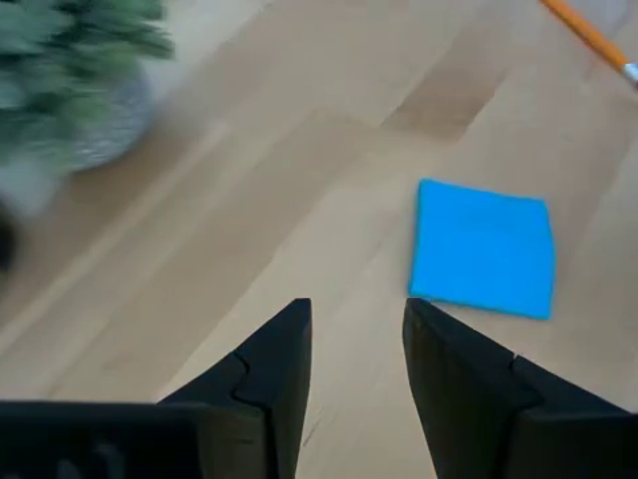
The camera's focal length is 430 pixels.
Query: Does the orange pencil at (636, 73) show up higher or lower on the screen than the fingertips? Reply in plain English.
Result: In the shot, the orange pencil at (636, 73) appears higher than the fingertips.
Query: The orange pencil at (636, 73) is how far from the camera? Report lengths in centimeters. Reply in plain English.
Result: Seen from the camera, the orange pencil at (636, 73) lies at a depth of 30.3 centimetres.
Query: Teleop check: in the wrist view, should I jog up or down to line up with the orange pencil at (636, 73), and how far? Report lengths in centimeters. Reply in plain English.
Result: In the wrist view, the vertical jog that puts the tool tip in line with the orange pencil at (636, 73) is 6.6 centimetres up.
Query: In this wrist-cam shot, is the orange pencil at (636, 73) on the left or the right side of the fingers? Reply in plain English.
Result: From the hand's current position, the orange pencil at (636, 73) is to the right.
